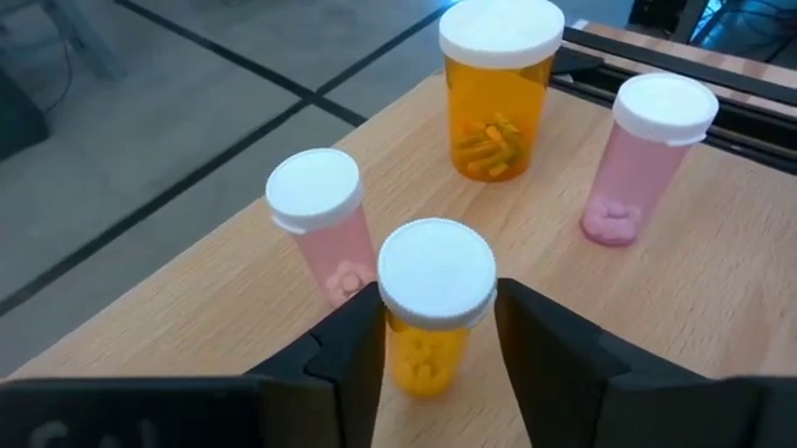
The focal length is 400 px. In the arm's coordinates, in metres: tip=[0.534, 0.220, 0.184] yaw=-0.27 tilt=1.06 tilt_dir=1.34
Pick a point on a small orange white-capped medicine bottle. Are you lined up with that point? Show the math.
Small orange white-capped medicine bottle: pixel (436, 263)
Going straight down, the gripper lands at: (439, 297)
Error right in the image ≈ -0.001 m
Error up in the image ≈ -0.004 m
Image right, in the arm's axes = (cos(yaw), sin(yaw)) = (cos(-0.27), sin(-0.27)) = (0.964, -0.267)
Image up, in the arm's axes = (-sin(yaw), cos(yaw)) = (0.267, 0.964)
Move = error right × image right + error up × image up = -0.001 × (0.964, -0.267) + (-0.004) × (0.267, 0.964) = (-0.002, -0.004) m
Goal = tip + move = (0.534, 0.220) + (-0.002, -0.004) = (0.532, 0.216) m
Length of the move = √((-0.002)² + (-0.004)²) = 0.004 m
Lined up (within 0.02 m)? 0.004 < 0.02, so yes
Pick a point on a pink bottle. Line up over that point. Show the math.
Pink bottle: pixel (665, 105)
Going straight down, the gripper lands at: (439, 297)
Error right in the image ≈ 0.069 m
Error up in the image ≈ 0.045 m
Image right, in the arm's axes = (cos(yaw), sin(yaw)) = (cos(-0.27), sin(-0.27)) = (0.964, -0.267)
Image up, in the arm's axes = (-sin(yaw), cos(yaw)) = (0.267, 0.964)
Move = error right × image right + error up × image up = 0.069 × (0.964, -0.267) + 0.045 × (0.267, 0.964) = (0.079, 0.025) m
Goal = tip + move = (0.534, 0.220) + (0.079, 0.025) = (0.613, 0.245) m
Length of the move = √(0.079² + 0.025²) = 0.083 m
Already lined up (within 0.02 m)? 0.083 ≥ 0.02, so no
